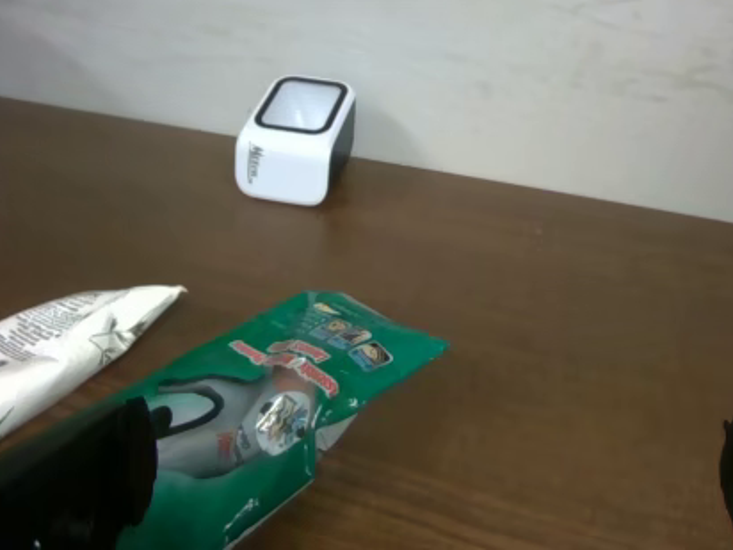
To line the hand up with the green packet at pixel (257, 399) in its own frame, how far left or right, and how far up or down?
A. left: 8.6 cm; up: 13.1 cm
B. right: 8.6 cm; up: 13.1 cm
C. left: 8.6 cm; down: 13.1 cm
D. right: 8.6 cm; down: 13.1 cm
C
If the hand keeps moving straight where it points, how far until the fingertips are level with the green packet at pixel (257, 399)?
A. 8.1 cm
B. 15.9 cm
B
